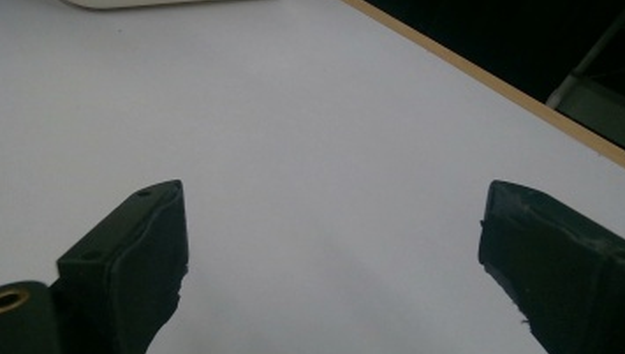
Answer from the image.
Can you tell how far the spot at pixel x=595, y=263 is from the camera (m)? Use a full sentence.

The camera sees the spot at pixel x=595, y=263 at a depth of 0.07 meters.

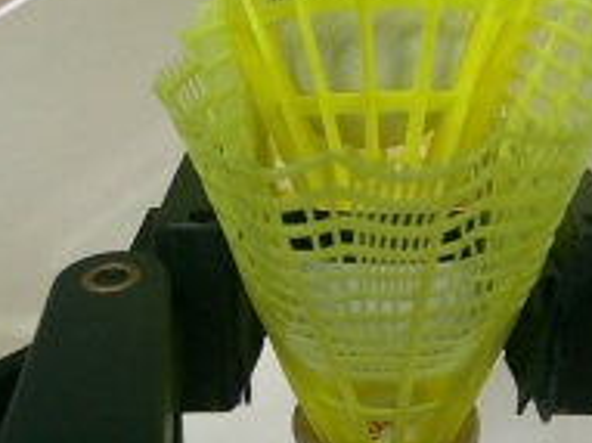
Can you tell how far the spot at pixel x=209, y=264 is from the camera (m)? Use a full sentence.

The camera sees the spot at pixel x=209, y=264 at a depth of 0.08 meters.

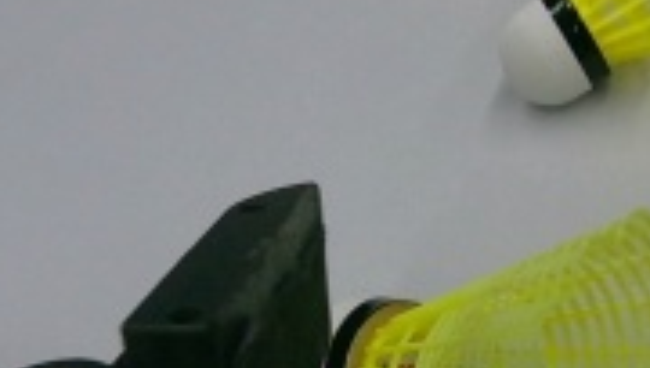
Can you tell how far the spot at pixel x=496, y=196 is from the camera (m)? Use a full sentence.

The camera sees the spot at pixel x=496, y=196 at a depth of 0.19 meters.

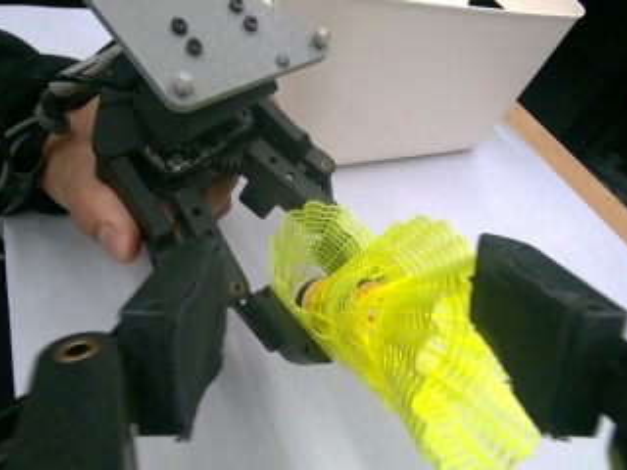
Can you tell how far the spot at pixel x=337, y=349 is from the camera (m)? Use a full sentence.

The camera sees the spot at pixel x=337, y=349 at a depth of 0.16 meters.

